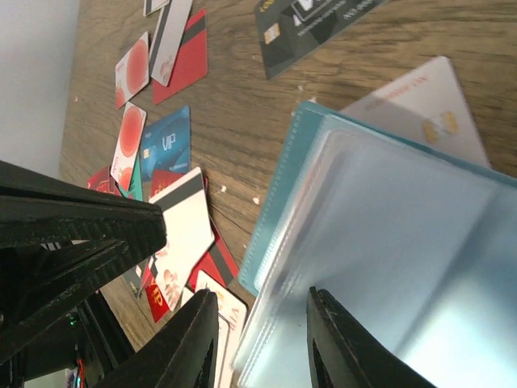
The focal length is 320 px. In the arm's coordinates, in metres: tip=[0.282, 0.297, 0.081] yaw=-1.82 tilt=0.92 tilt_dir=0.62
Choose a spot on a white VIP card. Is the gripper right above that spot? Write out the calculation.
White VIP card: at (422, 108)
Spot straight below the gripper: (287, 301)
Offset right in the image: about 0.028 m
Offset up in the image: about 0.072 m
Image right, in the arm's axes = (cos(yaw), sin(yaw)) = (cos(-1.82), sin(-1.82)) = (-0.247, -0.969)
Image up, in the arm's axes = (-sin(yaw), cos(yaw)) = (0.969, -0.247)
Move = offset right * image right + offset up * image up = 0.028 * (-0.247, -0.969) + 0.072 * (0.969, -0.247) = (0.063, -0.045) m
New position = tip + move = (0.282, 0.297) + (0.063, -0.045) = (0.345, 0.252) m
Length of the move = sqrt(0.063^2 + (-0.045)^2) = 0.077 m
Lined up (within 0.02 m)? 0.077 >= 0.02, so no
